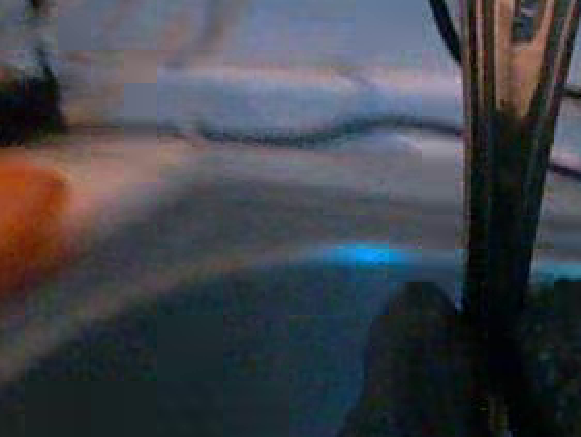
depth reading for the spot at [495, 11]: 0.087 metres
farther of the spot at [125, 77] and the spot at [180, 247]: the spot at [125, 77]
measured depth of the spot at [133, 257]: 0.347 metres
